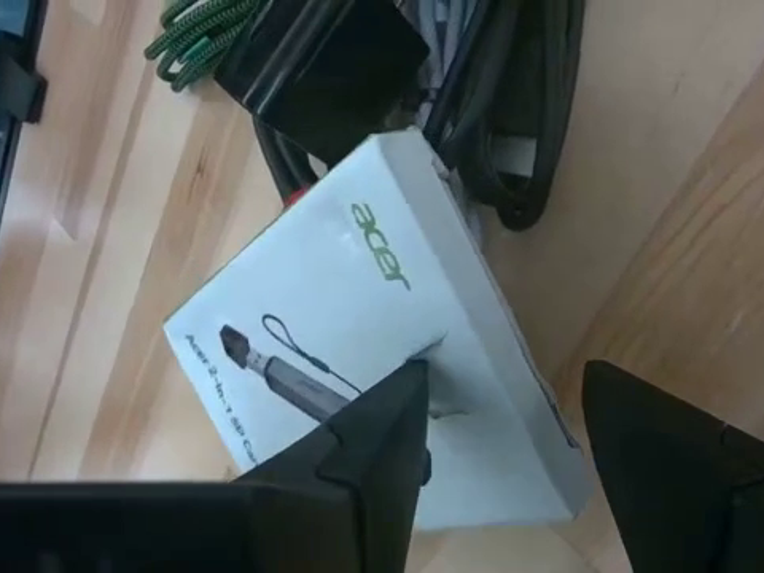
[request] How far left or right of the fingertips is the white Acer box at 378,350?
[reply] Left 27 mm.
